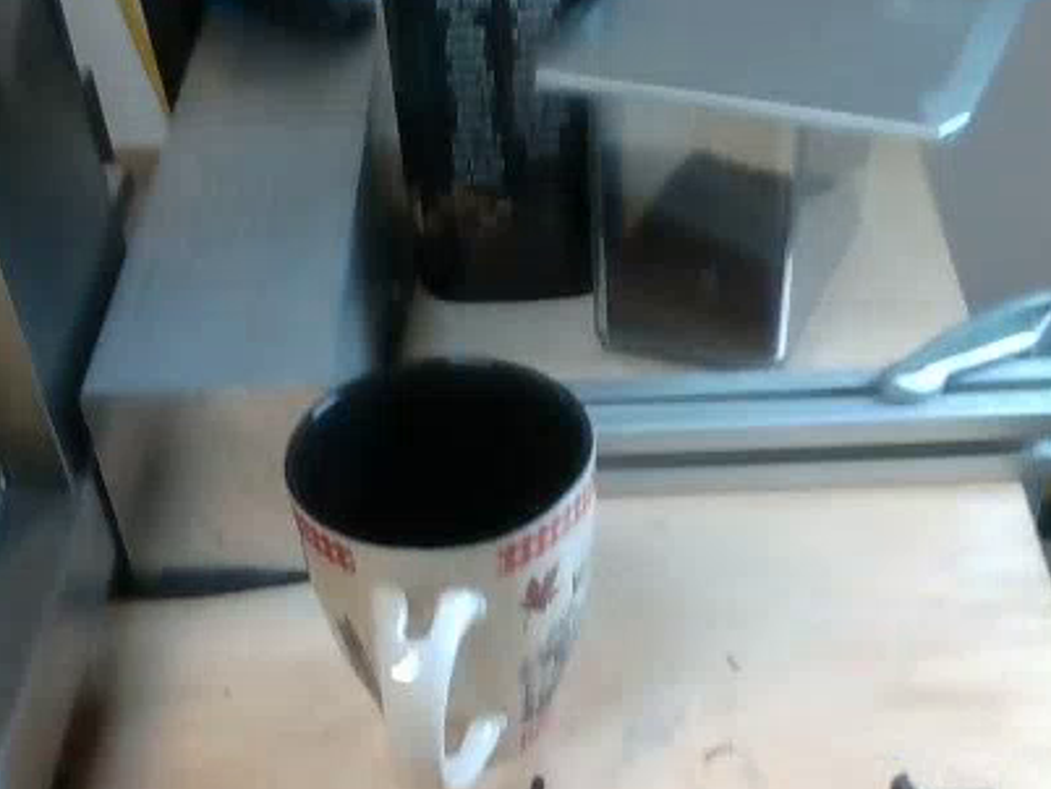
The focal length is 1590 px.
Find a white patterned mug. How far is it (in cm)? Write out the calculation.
Location: (443, 555)
Opposite edges: (312, 583), (589, 583)
Size in pixels = 589 − 312 = 277 px
True size ≈ 7.5 cm
Distance from the camera = focal length × true size ÷ size in pixels = 1590 × 7.5 ÷ 277 = 43.1 cm
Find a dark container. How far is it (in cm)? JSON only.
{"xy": [482, 124], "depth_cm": 59.0}
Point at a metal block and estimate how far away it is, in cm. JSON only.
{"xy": [247, 280], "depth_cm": 52.8}
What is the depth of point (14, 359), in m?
0.467
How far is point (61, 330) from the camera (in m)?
0.499
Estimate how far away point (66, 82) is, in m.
0.530
